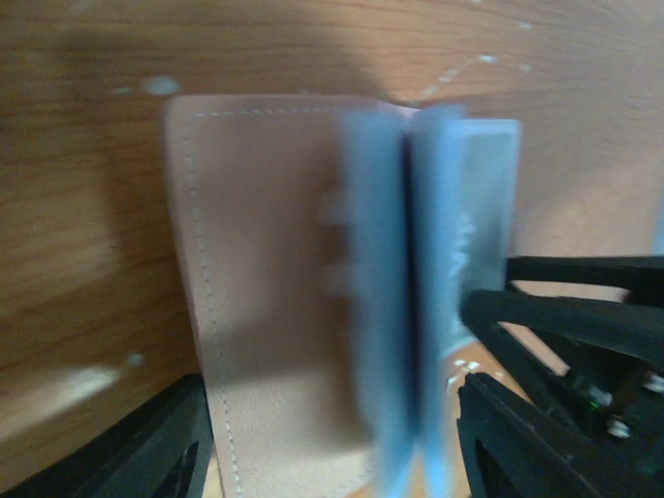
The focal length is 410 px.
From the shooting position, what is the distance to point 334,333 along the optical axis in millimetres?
115

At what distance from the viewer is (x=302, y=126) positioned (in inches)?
3.88

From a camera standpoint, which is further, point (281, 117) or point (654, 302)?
point (654, 302)

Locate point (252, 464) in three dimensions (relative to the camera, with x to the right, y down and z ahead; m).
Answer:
(-0.020, 0.056, 0.106)

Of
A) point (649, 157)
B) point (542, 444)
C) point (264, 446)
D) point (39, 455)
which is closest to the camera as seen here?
point (542, 444)

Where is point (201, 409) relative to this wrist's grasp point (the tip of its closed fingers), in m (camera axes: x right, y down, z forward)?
(-0.031, 0.003, 0.000)

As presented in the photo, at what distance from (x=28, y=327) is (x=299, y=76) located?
0.08 metres

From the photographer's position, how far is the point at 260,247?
0.318 ft

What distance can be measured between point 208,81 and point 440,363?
0.12 meters

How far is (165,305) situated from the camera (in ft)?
0.31

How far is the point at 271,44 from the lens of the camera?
9.8 centimetres

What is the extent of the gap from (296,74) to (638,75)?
335 millimetres

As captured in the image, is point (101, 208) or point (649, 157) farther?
point (649, 157)

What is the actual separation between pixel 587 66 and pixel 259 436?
10.56 inches

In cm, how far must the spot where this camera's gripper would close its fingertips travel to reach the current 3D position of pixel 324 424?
3.0

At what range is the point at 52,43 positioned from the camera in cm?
7.0

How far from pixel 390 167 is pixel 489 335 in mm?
84

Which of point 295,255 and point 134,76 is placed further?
point 295,255

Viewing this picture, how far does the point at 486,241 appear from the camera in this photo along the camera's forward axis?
0.557 feet

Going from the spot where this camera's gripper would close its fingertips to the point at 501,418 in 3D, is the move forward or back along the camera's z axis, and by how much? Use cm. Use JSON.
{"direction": "back", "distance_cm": 2.0}

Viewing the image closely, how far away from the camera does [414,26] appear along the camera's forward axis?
131 mm

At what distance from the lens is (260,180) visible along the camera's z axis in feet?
0.31

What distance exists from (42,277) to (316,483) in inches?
3.76

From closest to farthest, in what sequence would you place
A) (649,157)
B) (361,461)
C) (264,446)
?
(264,446), (361,461), (649,157)

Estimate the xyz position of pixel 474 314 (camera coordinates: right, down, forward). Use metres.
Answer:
(0.059, 0.026, 0.163)

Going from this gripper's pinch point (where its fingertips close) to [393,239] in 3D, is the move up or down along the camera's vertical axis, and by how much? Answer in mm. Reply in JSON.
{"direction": "up", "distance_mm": 38}

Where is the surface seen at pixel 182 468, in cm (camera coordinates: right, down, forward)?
(-3.0, 4.5, 8.3)
